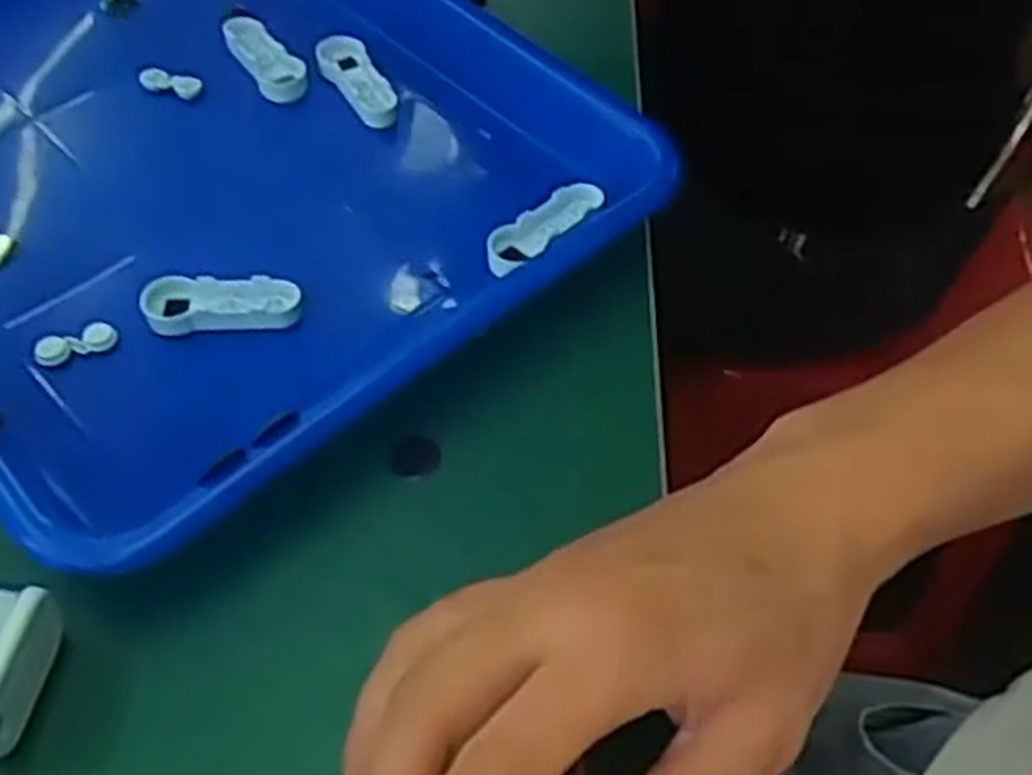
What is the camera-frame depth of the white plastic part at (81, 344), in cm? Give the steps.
Edge pixels: (33, 357), (118, 332)
Actual span across the view ≈ 2.8 cm
Span in the image = sqrt((118 - 33)^2 + (357 - 332)^2) = 89 px
Focal length ≈ 1090 px
Depth = focal length * actual span / span in the image = 1090 * 2.8 / 89 = 34.3 cm
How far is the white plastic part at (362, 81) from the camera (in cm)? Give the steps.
Edge pixels: (327, 37), (388, 127)
Actual span across the view ≈ 4.3 cm
Span in the image = sqrt((388 - 327)^2 + (127 - 37)^2) = 109 px
Depth = focal length * actual span / span in the image = 1090 * 4.3 / 109 = 43.0 cm
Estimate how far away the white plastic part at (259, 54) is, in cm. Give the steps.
Edge pixels: (224, 20), (301, 98)
Actual span across the view ≈ 4.4 cm
Span in the image = sqrt((301 - 224)^2 + (98 - 20)^2) = 110 px
Depth = focal length * actual span / span in the image = 1090 * 4.4 / 110 = 43.6 cm
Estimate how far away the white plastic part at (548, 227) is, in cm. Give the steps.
Edge pixels: (487, 262), (601, 188)
Actual span across the view ≈ 4.7 cm
Span in the image = sqrt((601 - 487)^2 + (262 - 188)^2) = 136 px
Depth = focal length * actual span / span in the image = 1090 * 4.7 / 136 = 37.7 cm
